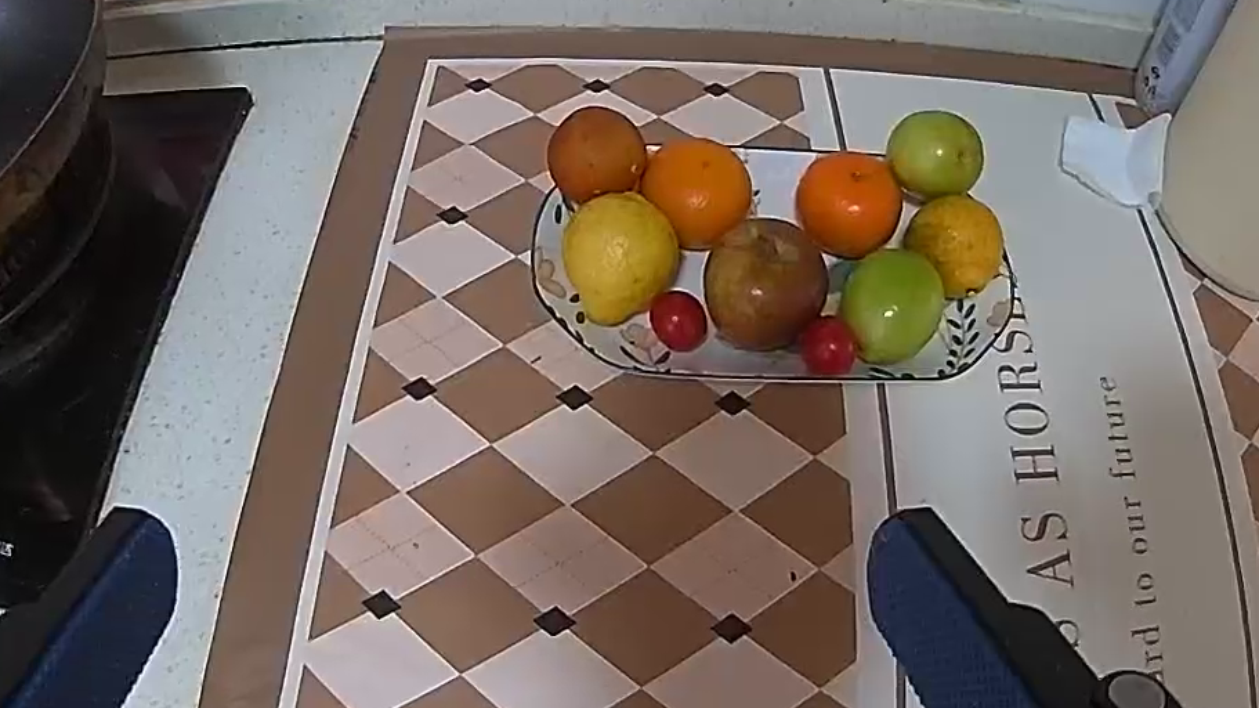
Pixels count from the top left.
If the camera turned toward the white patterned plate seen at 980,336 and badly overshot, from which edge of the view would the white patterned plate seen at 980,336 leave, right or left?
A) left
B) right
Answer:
A)
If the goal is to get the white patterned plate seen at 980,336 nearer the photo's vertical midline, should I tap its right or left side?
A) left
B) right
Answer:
B)
